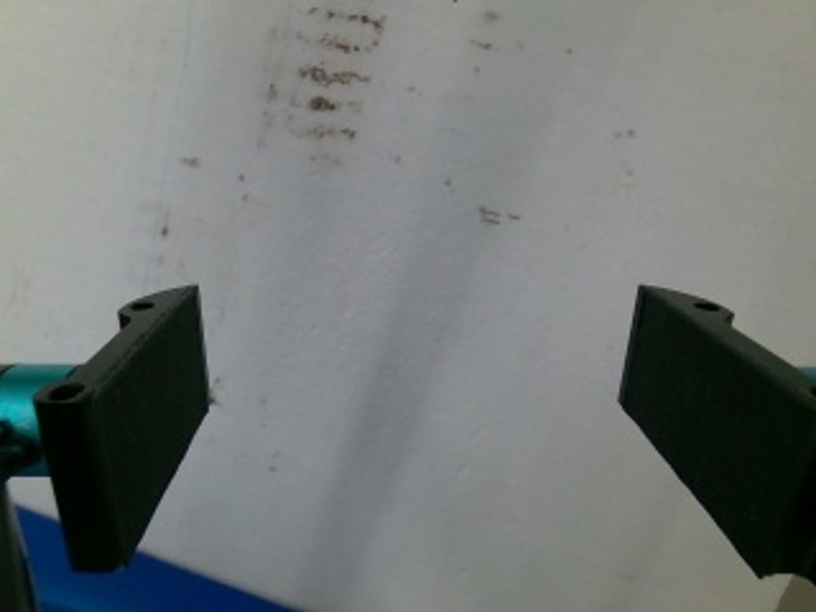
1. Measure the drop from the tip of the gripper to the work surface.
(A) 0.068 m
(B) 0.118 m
B
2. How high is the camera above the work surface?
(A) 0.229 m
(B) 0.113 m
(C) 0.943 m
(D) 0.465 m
A
